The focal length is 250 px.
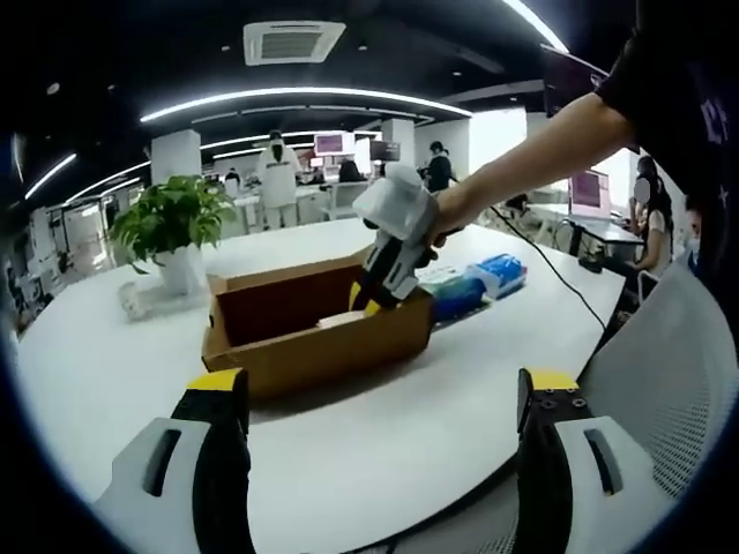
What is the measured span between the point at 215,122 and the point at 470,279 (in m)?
6.23

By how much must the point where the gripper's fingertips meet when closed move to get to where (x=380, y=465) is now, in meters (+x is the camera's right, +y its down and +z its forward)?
(0.003, 0.142, 0.054)

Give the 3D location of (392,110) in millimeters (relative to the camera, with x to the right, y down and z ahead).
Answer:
(314, -4022, 5369)

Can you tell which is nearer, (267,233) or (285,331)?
(285,331)

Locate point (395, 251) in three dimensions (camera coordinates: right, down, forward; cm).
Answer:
(2.0, -2.0, 31.8)

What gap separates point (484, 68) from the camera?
292.5 centimetres

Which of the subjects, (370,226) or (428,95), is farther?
(428,95)

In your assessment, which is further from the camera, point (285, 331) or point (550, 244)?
point (550, 244)

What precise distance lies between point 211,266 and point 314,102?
5334mm

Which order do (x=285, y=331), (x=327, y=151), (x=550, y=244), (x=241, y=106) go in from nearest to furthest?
(x=285, y=331)
(x=550, y=244)
(x=327, y=151)
(x=241, y=106)

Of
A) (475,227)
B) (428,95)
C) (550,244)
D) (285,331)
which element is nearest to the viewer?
(285,331)

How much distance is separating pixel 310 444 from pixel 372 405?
88mm

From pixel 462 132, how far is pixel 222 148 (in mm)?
6344

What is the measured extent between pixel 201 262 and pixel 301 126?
6568mm

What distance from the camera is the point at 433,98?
4.56m

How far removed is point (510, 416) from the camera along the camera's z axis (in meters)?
0.21

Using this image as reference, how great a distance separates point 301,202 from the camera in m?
3.04

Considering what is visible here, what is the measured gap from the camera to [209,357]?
0.20 meters

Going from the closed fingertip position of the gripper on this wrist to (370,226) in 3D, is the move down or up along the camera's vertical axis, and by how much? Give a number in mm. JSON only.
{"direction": "up", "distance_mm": 96}

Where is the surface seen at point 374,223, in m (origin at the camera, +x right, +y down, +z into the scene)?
(-0.005, -0.047, 0.261)

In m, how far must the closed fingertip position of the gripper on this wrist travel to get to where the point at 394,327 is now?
0.18

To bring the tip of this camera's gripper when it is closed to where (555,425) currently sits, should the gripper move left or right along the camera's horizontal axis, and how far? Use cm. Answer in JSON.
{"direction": "right", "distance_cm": 6.2}

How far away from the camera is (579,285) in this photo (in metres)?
0.49

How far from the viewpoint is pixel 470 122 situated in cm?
501.8

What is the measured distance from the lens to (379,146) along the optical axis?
12.150ft

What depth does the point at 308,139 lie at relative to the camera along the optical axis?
232.23 inches

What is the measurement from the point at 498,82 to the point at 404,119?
3.22m
